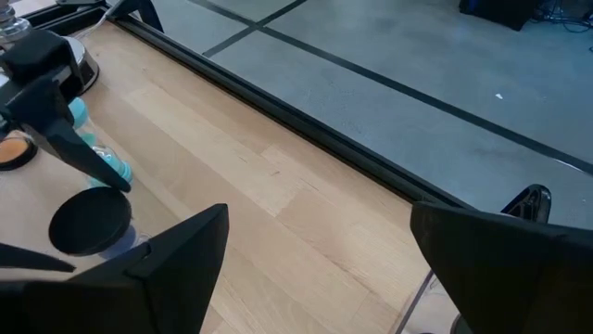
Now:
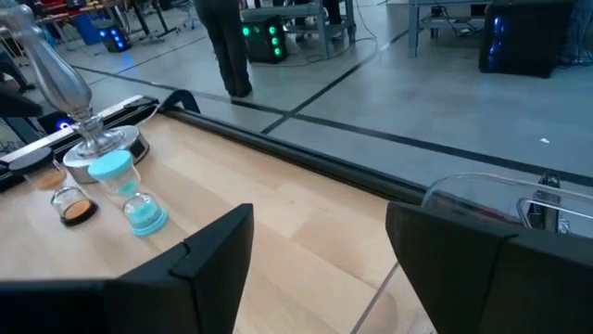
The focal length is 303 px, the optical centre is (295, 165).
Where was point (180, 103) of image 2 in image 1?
[136, 13]
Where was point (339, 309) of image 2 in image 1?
[326, 303]
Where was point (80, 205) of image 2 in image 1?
[12, 144]
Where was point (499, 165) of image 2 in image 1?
[455, 115]
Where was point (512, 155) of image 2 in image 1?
[468, 106]
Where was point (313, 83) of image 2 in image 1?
out of view
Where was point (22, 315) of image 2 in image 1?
on the gripper
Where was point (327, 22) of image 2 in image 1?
out of view
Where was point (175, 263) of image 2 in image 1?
on the gripper
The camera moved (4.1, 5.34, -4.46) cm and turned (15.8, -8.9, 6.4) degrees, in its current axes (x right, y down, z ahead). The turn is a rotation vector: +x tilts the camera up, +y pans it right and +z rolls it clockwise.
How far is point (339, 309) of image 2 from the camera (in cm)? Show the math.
Match in image 1: (326, 303)
Lens distortion: small
Without the rotation = (326, 303) rotated by (-15.8, 8.9, -6.4) degrees = (410, 421)
Shift in y = 421 − 309 = 112 px
Pixels from centre = 421 − 165 = 256 px
Depth = (focal length × move down − pixels from centre × move ahead) ÷ shift = (303 × 5.34 − 256 × (-4.46)) ÷ 112 = (1618.02 − (-1141.76)) ÷ 112 = 2759.78 ÷ 112 = 24.6 cm
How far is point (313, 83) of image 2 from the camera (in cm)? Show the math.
Match in image 1: out of view, so can't triangulate
Depth ≈ 284.6 cm
